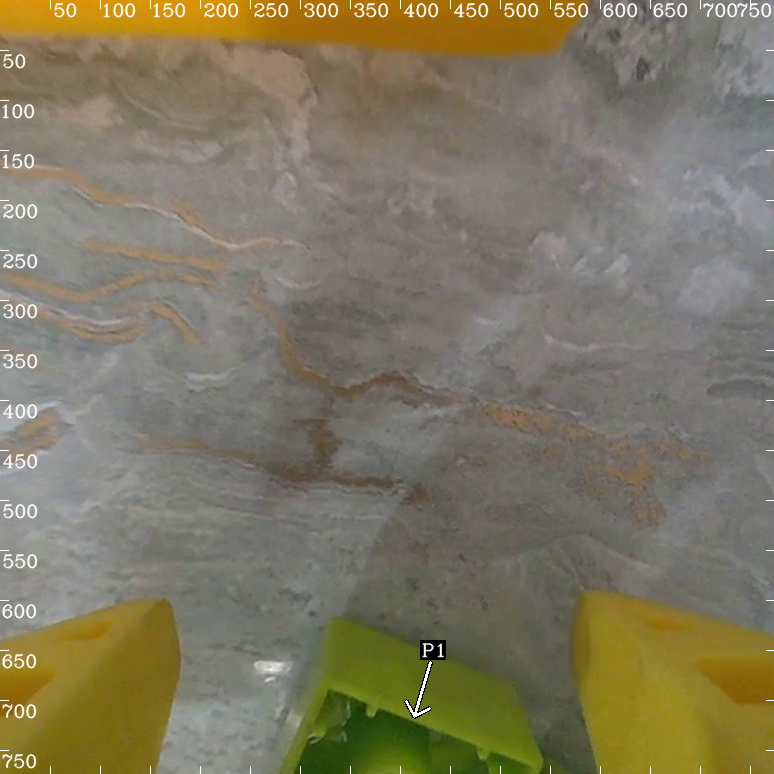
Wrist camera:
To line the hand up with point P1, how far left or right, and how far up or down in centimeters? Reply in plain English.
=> Move the gripper 0.5 cm right and 0.2 cm down.
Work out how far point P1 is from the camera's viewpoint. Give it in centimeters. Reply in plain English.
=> Point P1 sits about 8.2 cm away.
